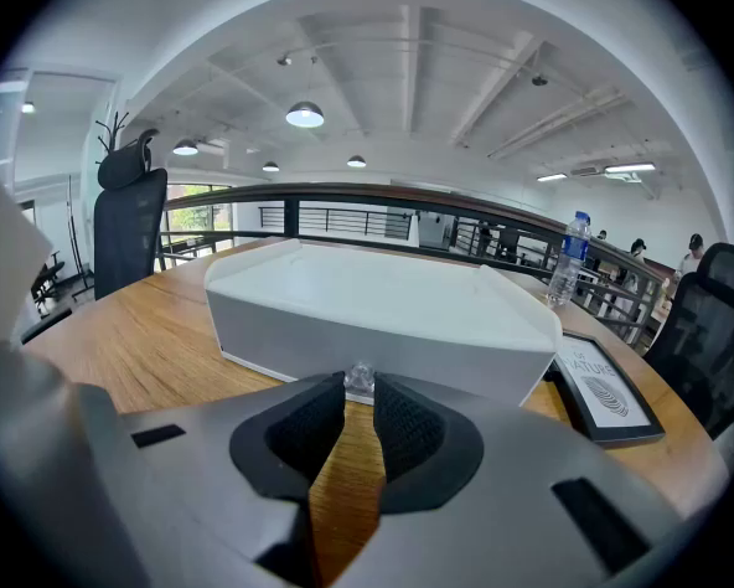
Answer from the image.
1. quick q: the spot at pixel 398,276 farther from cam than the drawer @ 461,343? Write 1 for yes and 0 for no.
1
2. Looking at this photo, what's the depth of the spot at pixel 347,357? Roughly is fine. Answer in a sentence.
From the viewpoint of this photo, the spot at pixel 347,357 is 0.12 meters away.
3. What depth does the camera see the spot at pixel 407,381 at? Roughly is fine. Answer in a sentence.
In camera coordinates, the spot at pixel 407,381 has a depth of 0.09 meters.
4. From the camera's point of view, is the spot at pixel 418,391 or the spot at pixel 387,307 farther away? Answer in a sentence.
In terms of distance to the camera, between the spot at pixel 387,307 and the spot at pixel 418,391 the larger belongs to the spot at pixel 387,307.
